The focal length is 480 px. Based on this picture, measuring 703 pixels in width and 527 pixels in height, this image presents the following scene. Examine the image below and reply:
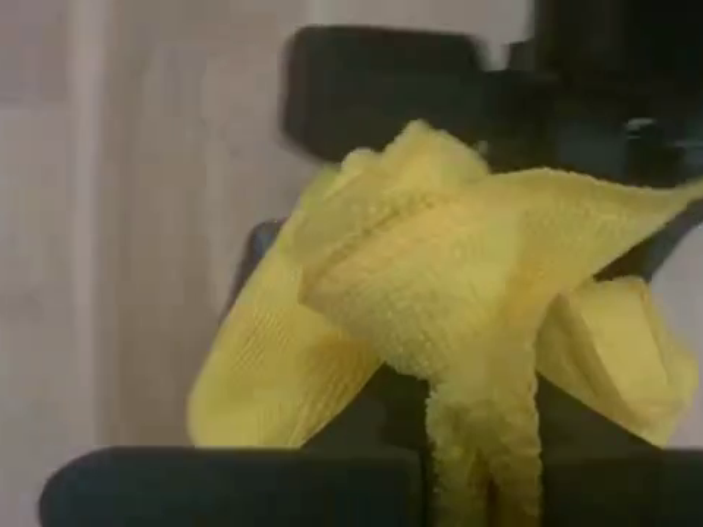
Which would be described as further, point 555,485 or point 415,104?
point 415,104

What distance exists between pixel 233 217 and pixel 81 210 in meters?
0.051

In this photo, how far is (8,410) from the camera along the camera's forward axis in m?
0.156

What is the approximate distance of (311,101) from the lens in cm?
10.7

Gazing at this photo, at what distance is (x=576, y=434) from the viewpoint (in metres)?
0.059

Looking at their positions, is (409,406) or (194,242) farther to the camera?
(194,242)

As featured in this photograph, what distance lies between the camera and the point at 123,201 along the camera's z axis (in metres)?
0.175

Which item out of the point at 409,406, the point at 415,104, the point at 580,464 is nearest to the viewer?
the point at 580,464

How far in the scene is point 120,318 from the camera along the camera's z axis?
0.165m

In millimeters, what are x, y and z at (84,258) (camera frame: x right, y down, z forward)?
(-90, -2, 169)

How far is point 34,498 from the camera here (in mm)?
151

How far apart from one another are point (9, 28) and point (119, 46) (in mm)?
37

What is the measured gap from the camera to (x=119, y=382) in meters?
0.161

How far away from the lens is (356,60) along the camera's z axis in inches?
4.24

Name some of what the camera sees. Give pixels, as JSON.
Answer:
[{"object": "fabric", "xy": [467, 315]}]

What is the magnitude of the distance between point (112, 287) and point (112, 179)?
0.128ft

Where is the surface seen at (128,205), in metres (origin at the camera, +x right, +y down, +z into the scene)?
(-0.078, -0.020, 0.175)

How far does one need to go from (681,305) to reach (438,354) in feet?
0.529
